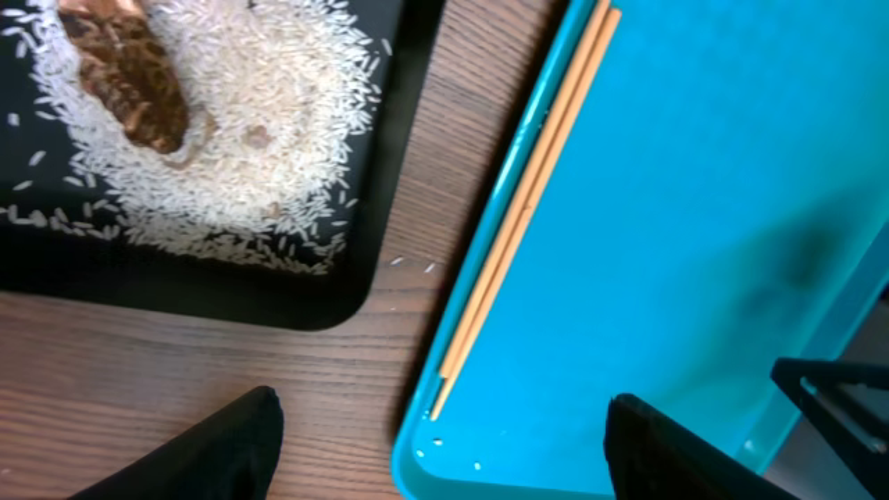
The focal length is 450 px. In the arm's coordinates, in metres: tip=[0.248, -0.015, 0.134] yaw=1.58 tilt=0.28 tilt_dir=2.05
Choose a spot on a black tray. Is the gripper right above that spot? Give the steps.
Black tray: at (75, 268)
Where the gripper would land: (383, 253)
Error right in the picture: about -0.125 m
Error up in the picture: about -0.006 m
Picture right, in the arm's axes = (cos(yaw), sin(yaw)) = (cos(1.58), sin(1.58)) = (-0.009, 1.000)
Picture up, in the arm's axes = (-sin(yaw), cos(yaw)) = (-1.000, -0.009)
Move = error right * picture right + error up * picture up = -0.125 * (-0.009, 1.000) + (-0.006) * (-1.000, -0.009) = (0.007, -0.125) m
Target = tip + move = (0.248, -0.015) + (0.007, -0.125) = (0.255, -0.140) m
Length of the move = sqrt(0.007^2 + (-0.125)^2) = 0.125 m
Lined up (within 0.02 m)? 0.125 >= 0.02, so no
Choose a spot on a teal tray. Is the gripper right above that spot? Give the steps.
Teal tray: at (699, 268)
Where the gripper would land: (383, 253)
Error right in the picture: about 0.205 m
Error up in the picture: about -0.040 m
Picture right, in the arm's axes = (cos(yaw), sin(yaw)) = (cos(1.58), sin(1.58)) = (-0.009, 1.000)
Picture up, in the arm's axes = (-sin(yaw), cos(yaw)) = (-1.000, -0.009)
Move = error right * picture right + error up * picture up = 0.205 * (-0.009, 1.000) + (-0.040) * (-1.000, -0.009) = (0.038, 0.205) m
Target = tip + move = (0.248, -0.015) + (0.038, 0.205) = (0.286, 0.190) m
Length of the move = sqrt(0.038^2 + 0.205^2) = 0.208 m
Lined up (within 0.02 m)? 0.208 >= 0.02, so no
